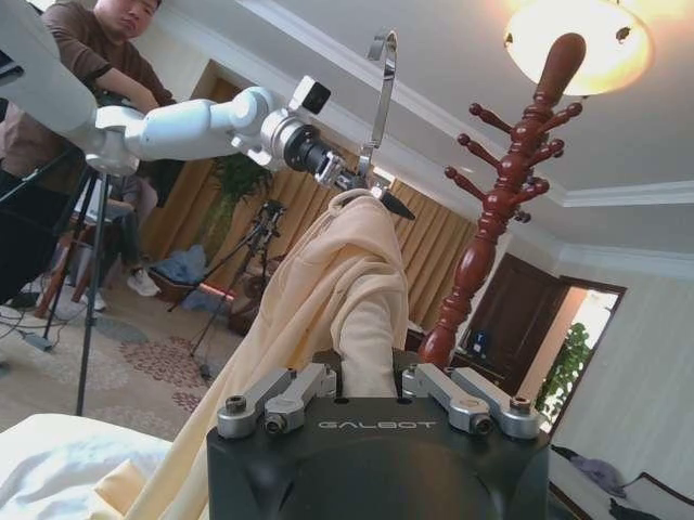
Query: between the spot at 662,72 and the spot at 600,115 which is further from camera
Result: The spot at 600,115
Query: How far is the spot at 660,178 from me, looking through this camera?
Result: 3.04 meters
Query: Give the depth of the spot at 570,264 relative to the camera.
Result: 5.05 meters
Query: Measure the spot at 662,72 to the spot at 598,160, straight line.
Result: 1.17 meters
Query: Checking: how far is the spot at 466,59 from my camera right now?
Result: 2.80 meters
Query: what depth is the spot at 598,160 at
Result: 3.22 meters
Query: Find the distance between the spot at 115,216 and the camera.
Result: 2.93 meters
